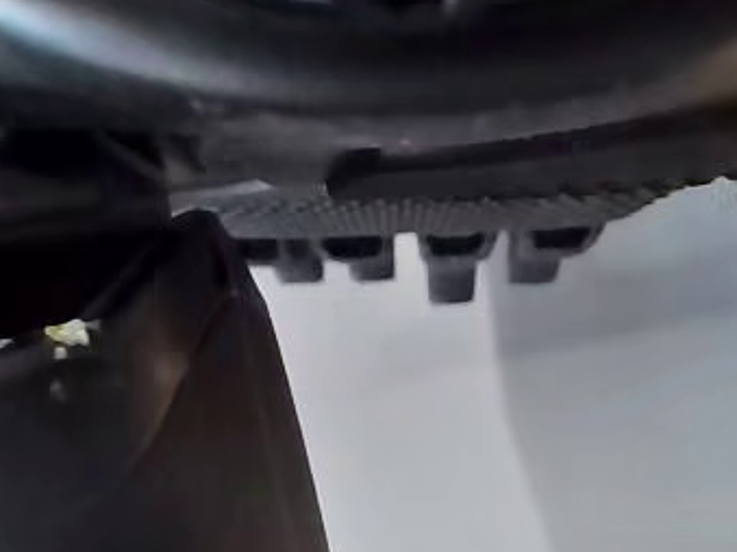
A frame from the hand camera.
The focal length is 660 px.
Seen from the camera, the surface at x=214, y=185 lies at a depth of 80 millimeters.
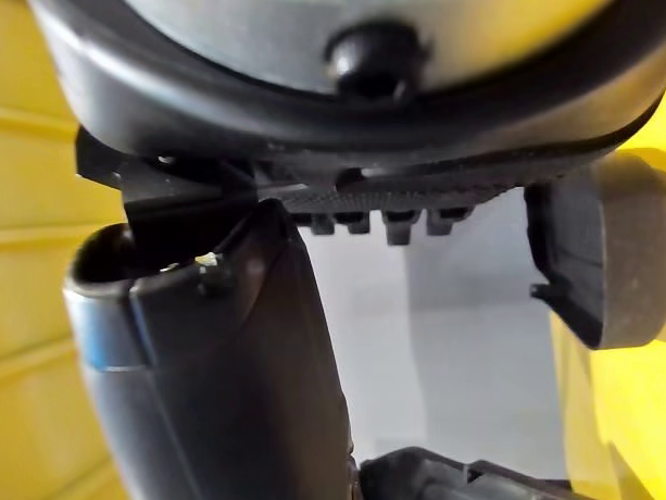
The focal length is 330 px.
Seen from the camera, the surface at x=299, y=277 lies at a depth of 77 millimeters.
